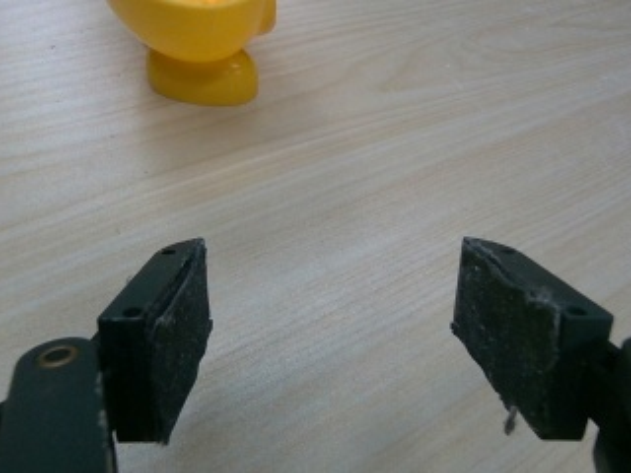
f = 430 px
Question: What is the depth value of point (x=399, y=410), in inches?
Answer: About 4.9 inches

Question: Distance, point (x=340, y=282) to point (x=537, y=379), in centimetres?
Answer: About 8.0 centimetres

